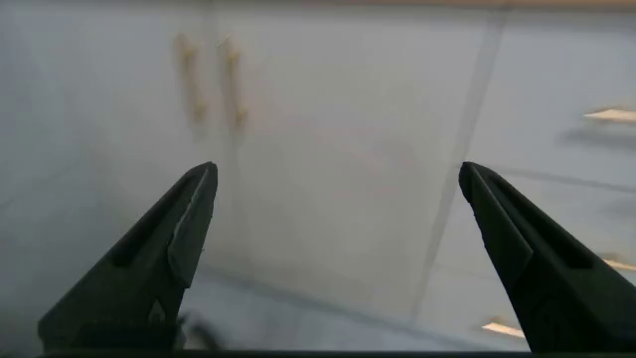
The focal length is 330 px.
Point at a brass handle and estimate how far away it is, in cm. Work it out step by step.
Pixel: (189, 51)
Opposite edges: (184, 35), (201, 119)
Apparent size = √((201 − 184)² + (119 − 35)²) = 86 px
Actual size ≈ 16.2 cm
Depth = focal length × actual size ÷ apparent size = 330 × 16.2 ÷ 86 = 62.2 cm
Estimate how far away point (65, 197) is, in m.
0.794
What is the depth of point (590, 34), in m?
0.379
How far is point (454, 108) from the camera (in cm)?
48.9
